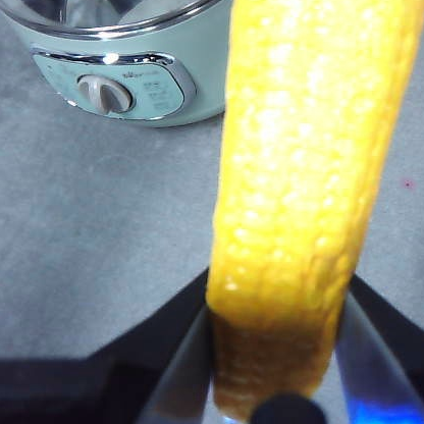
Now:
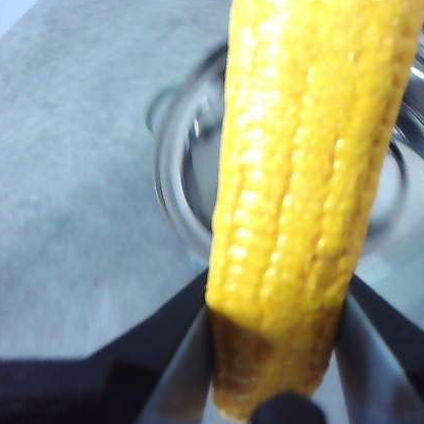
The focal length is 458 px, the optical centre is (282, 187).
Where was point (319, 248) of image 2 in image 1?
moved
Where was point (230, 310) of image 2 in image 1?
moved
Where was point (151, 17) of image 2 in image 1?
out of view
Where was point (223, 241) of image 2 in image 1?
moved
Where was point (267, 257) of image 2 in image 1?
moved
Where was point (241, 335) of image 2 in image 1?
on the gripper
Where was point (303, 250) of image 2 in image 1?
moved
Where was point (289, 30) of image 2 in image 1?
moved
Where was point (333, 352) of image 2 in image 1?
on the gripper
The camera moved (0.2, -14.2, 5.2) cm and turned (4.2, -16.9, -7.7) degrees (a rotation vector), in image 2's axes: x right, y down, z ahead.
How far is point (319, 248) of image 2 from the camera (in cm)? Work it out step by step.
Match in image 1: it moved, so can't triangulate
Estimated depth ≈ 9.2 cm
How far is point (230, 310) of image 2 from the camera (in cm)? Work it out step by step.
Match in image 1: it moved, so can't triangulate
Estimated depth ≈ 9.7 cm
